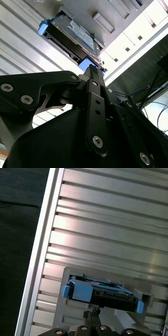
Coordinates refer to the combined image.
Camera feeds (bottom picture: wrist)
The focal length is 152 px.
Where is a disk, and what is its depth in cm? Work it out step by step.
Position in the image: (102, 293)
Edge pixels: (63, 285), (143, 303)
Size in pixels = sqrt((143 - 63)^2 + (303 - 285)^2) = 82 px
True size: about 11.3 cm
Depth = focal length * true size / size in pixels = 152 * 11.3 / 82 = 20.9 cm
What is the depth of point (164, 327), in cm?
35.9
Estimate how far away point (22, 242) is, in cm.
119.1
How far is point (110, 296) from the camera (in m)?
0.22
